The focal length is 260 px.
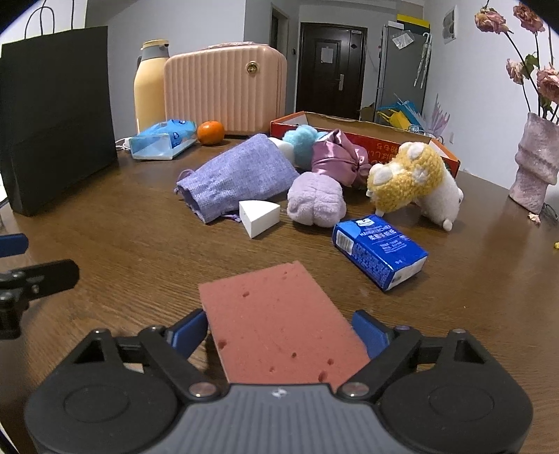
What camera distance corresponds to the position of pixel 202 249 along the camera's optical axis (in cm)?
23.4

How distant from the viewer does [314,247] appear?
0.24m

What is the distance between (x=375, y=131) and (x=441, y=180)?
0.36 metres

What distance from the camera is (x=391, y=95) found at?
7.679 ft

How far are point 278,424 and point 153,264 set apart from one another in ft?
0.67

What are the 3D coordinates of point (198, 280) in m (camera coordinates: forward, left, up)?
(0.202, 0.066, -0.023)

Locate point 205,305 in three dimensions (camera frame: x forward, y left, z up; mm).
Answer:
(129, 39, -28)

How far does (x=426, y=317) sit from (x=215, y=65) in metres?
0.63

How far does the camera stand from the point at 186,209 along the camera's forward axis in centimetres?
29.5

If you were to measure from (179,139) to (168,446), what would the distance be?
0.52m

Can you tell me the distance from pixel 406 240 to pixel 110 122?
1.892ft

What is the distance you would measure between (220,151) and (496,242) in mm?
518

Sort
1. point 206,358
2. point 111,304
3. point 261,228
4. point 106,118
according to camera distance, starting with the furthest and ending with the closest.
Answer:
point 106,118 > point 261,228 > point 111,304 > point 206,358

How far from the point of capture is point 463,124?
4.114ft

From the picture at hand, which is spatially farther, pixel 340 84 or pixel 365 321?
pixel 340 84

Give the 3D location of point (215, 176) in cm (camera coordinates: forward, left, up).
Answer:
(27.5, 7.2, 8.5)

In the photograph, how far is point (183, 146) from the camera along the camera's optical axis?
0.48 meters

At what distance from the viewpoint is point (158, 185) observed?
35.5 centimetres

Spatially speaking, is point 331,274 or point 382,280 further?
point 331,274

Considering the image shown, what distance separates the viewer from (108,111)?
0.40m

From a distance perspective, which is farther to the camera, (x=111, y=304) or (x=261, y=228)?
(x=261, y=228)

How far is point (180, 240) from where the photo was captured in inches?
9.56

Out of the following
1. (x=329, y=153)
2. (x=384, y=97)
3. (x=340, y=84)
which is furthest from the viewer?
(x=340, y=84)
